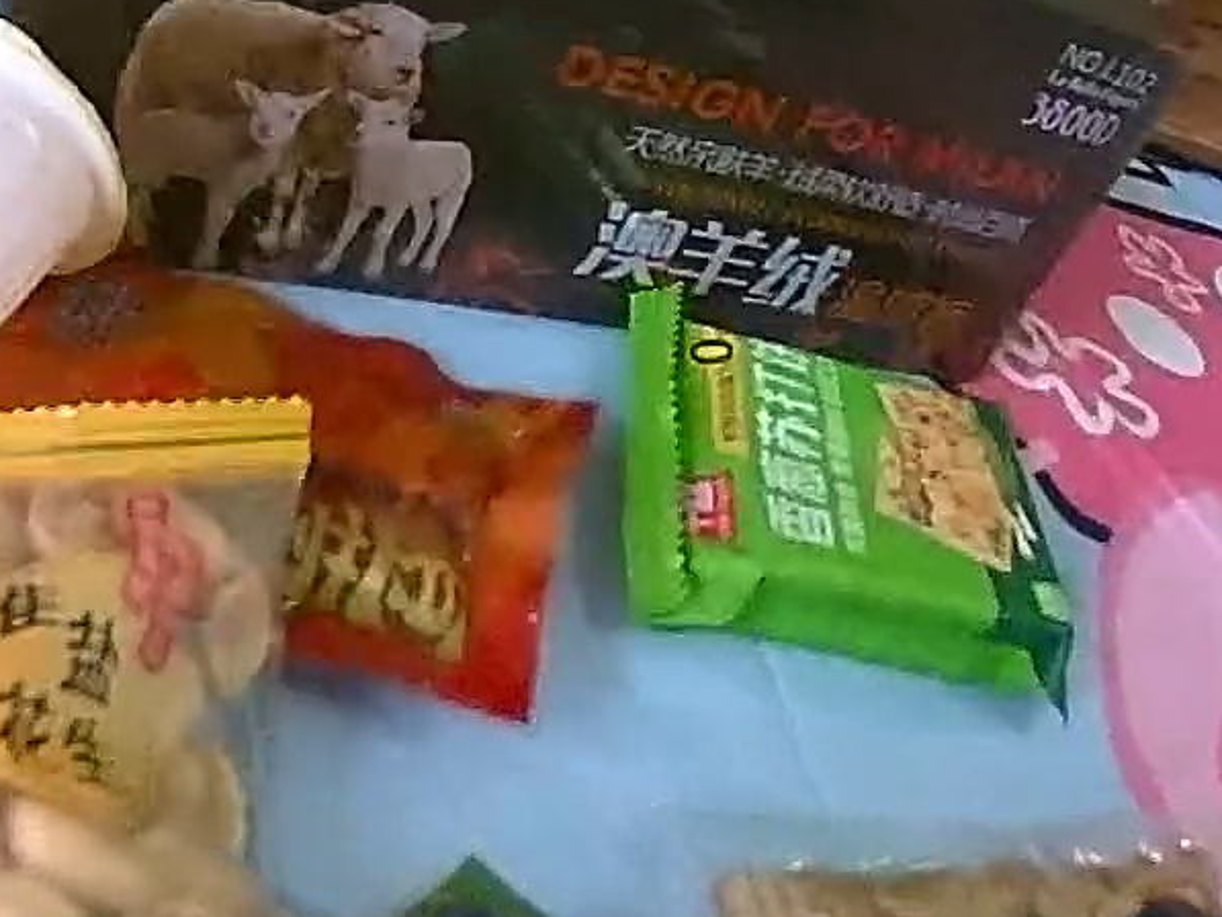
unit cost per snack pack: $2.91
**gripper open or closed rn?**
Can't tell, the jaws aren't clearly visible in this view.

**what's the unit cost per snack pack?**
It's $2.91 per snack pack.

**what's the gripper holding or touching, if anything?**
Not clear from this view

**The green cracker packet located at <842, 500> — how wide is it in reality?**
Side to side, the width of the green cracker packet located at <842, 500> is about 71 mm.

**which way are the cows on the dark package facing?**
Those are sheep on the dark package, not cows, and they're roughly facing the camera or to the right.

